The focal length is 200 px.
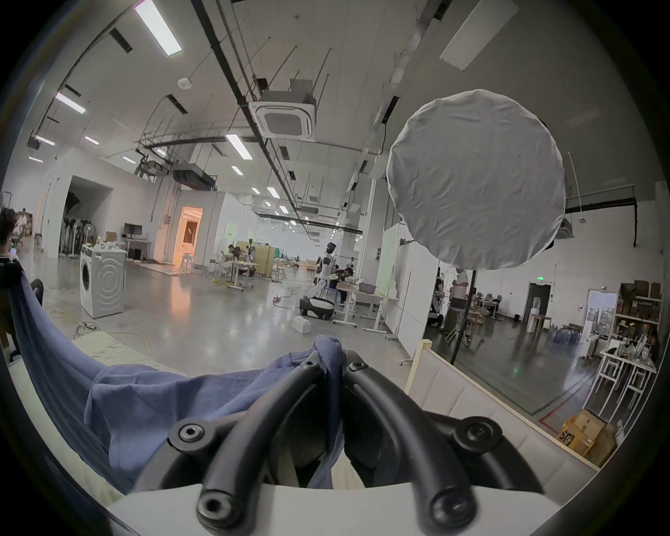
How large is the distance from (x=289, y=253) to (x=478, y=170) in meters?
7.356

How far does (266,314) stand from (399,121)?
567.0cm

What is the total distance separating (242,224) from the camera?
7.158 meters

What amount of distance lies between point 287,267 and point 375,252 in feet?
11.349

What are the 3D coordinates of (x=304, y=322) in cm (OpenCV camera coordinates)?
(-47.3, 84.9, 298.1)

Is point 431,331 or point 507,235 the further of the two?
point 431,331

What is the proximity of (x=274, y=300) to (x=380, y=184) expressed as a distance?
473.3cm

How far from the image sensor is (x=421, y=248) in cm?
292.6

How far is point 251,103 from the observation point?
2.085 metres

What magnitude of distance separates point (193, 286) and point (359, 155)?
6.526m

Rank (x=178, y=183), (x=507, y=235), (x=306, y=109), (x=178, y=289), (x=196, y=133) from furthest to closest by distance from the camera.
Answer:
(x=178, y=183) > (x=196, y=133) > (x=178, y=289) > (x=306, y=109) > (x=507, y=235)

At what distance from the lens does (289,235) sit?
755.7 centimetres

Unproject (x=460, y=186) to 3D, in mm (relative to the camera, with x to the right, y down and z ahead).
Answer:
(516, -336, 665)

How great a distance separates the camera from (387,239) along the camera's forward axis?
4.228m

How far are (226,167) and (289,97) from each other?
5.623 meters

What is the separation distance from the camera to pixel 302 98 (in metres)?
2.168

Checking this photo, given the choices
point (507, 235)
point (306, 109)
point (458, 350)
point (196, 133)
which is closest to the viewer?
point (507, 235)

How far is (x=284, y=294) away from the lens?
5.485 meters

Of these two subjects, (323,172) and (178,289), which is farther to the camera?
(323,172)

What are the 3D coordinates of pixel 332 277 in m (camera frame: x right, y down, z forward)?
(-0.050, 0.189, 3.874)

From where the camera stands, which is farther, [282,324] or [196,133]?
[196,133]

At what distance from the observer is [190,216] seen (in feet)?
19.655

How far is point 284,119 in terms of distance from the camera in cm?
248.7
